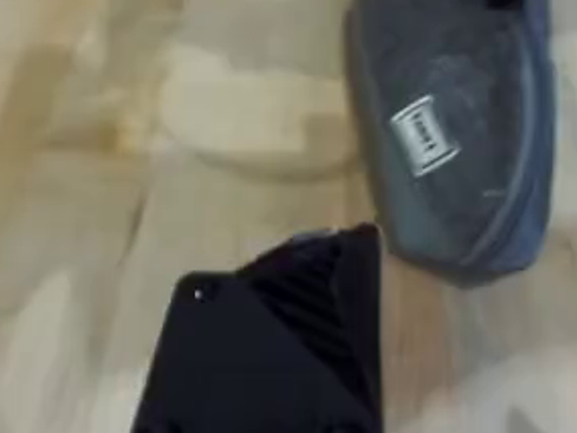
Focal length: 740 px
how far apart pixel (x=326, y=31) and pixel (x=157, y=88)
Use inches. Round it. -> distance from pixel (x=326, y=31) to pixel (x=157, y=88) is roughly 5 inches
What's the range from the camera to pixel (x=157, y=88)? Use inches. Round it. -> From where the picture was taken, pixel (x=157, y=88) is about 15 inches away.
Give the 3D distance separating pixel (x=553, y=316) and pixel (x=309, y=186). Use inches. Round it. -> The 3D distance between pixel (x=553, y=316) and pixel (x=309, y=186) comes to 5 inches.
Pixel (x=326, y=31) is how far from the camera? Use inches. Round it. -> As far as I can tell, pixel (x=326, y=31) is 17 inches from the camera.
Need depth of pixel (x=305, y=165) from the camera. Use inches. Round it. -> In camera coordinates, pixel (x=305, y=165) has a depth of 14 inches.
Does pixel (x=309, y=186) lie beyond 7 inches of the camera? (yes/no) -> yes
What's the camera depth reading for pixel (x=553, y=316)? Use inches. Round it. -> Along the camera's viewing axis, pixel (x=553, y=316) is 13 inches out.
